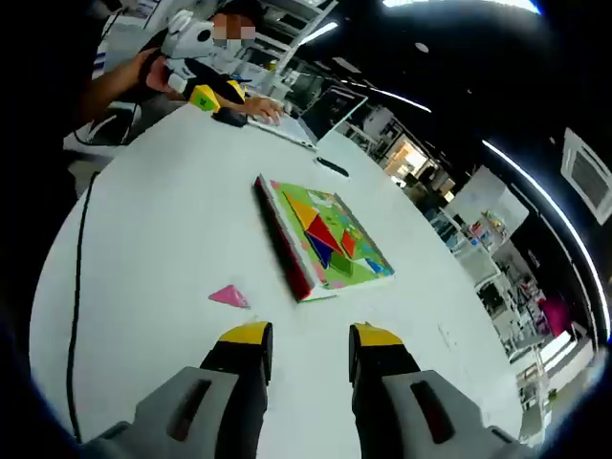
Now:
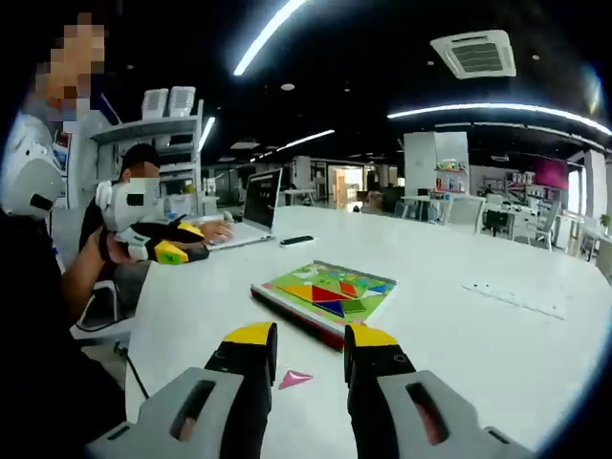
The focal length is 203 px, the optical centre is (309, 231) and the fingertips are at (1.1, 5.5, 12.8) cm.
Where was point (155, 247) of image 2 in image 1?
[196, 86]
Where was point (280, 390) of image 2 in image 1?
[209, 301]
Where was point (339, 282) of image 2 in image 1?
[344, 232]
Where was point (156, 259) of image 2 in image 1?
[190, 99]
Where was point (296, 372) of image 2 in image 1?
[237, 291]
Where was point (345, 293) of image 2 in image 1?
[343, 246]
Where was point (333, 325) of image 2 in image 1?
[309, 269]
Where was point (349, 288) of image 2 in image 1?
[349, 244]
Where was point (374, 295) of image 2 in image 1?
[367, 268]
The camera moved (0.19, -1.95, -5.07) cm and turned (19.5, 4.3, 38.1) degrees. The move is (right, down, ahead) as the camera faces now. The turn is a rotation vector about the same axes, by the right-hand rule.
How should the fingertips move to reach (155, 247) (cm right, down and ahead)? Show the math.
Same point in image 1: (196, 86)
Lens distortion: too large to triangulate
Depth: about 22.1 cm
Right of the camera: about -21.5 cm
Down from the camera: about 2.2 cm
Offset = (right, down, depth) - fingertips = (-21.5, 2.2, 22.1) - (1.1, 5.5, 12.8) = (-22.6, -3.3, 9.3) cm
If I closed now, would that point be between the fingertips? no
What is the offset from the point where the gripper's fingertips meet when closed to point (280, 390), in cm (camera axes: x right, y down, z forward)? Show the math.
Same point in image 1: (209, 301)
Lens distortion: too large to triangulate
Depth: about 16.6 cm
Right of the camera: about -3.1 cm
Down from the camera: about 17.1 cm
Offset = (right, down, depth) - fingertips = (-3.1, 17.1, 16.6) - (1.1, 5.5, 12.8) = (-4.2, 11.6, 3.8) cm
If I closed now, would that point be between the fingertips? no
